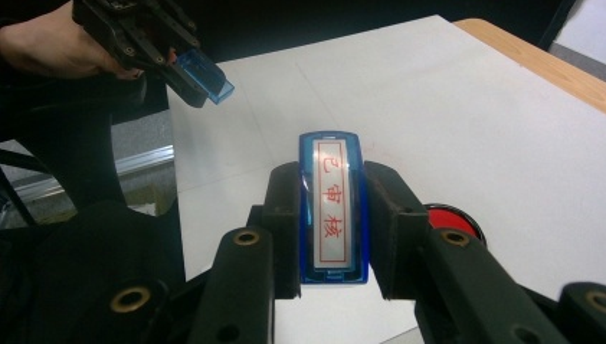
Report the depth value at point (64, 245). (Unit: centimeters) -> 30.2 cm
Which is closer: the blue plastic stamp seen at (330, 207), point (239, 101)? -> the blue plastic stamp seen at (330, 207)
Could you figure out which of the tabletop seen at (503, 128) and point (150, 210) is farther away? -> point (150, 210)
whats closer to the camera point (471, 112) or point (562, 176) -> point (562, 176)
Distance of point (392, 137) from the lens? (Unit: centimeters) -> 36.8 cm
